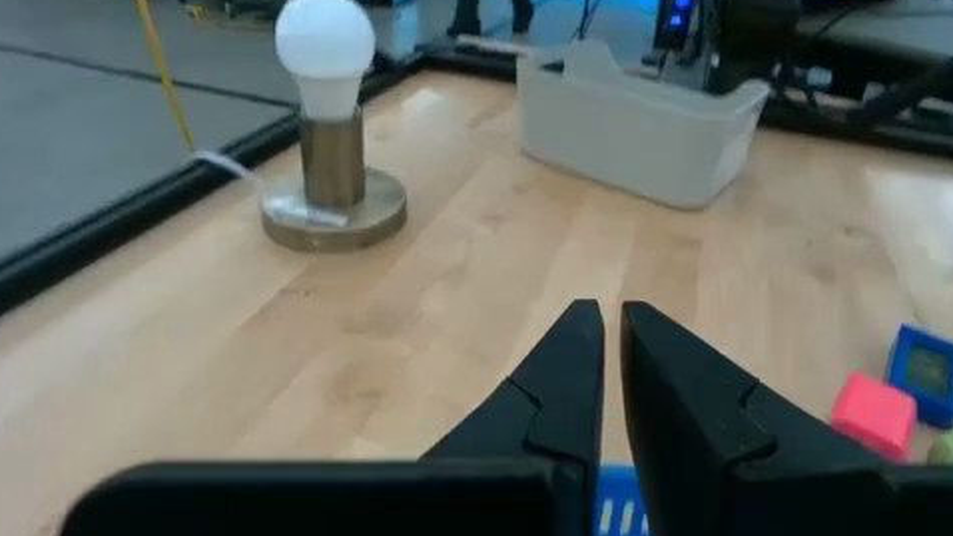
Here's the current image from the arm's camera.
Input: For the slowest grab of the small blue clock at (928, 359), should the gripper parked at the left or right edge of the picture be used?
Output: Left.
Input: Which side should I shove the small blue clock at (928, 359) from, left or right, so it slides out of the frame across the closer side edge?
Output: Left.
